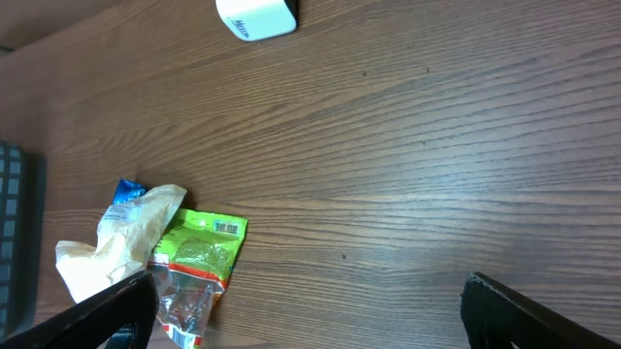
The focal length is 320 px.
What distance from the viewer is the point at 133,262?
36.6 centimetres

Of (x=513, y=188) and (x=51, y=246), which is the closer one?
(x=513, y=188)

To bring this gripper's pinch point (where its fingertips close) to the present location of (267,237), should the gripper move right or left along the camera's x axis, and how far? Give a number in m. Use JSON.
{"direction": "left", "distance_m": 0.048}

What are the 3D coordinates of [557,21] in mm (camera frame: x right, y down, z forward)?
(224, -136, 280)

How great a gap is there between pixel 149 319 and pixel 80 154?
23.74 inches

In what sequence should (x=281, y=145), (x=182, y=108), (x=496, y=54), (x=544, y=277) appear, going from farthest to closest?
(x=182, y=108) → (x=281, y=145) → (x=496, y=54) → (x=544, y=277)

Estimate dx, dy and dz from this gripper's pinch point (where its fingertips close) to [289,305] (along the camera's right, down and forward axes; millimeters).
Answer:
(-20, 115, 259)

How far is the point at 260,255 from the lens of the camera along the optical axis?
37.9 cm

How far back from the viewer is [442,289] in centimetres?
29.2

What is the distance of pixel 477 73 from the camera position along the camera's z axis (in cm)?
30.2

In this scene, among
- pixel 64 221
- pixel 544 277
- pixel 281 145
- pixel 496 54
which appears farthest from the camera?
pixel 64 221

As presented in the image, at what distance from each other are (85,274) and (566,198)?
0.499 m

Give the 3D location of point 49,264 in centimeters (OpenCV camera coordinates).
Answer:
(-46.8, 16.5, 56.3)

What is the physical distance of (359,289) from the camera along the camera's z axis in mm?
324

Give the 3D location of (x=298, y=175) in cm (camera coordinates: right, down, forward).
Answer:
(-1.1, 0.3, 37.1)

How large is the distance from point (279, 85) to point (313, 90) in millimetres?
49

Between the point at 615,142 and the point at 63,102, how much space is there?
0.820m

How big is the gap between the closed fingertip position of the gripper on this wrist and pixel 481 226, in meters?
0.248

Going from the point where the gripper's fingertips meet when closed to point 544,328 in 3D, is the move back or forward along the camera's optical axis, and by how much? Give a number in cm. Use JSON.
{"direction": "back", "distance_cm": 3.2}

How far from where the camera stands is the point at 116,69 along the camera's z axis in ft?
1.803

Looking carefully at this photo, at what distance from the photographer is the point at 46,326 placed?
0.062 m

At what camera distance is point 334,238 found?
342 mm

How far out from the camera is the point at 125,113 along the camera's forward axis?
0.522 meters

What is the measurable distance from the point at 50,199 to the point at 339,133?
57.5cm

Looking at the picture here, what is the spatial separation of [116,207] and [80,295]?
113 mm

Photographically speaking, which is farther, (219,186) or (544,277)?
(219,186)

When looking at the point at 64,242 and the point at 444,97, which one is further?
the point at 64,242
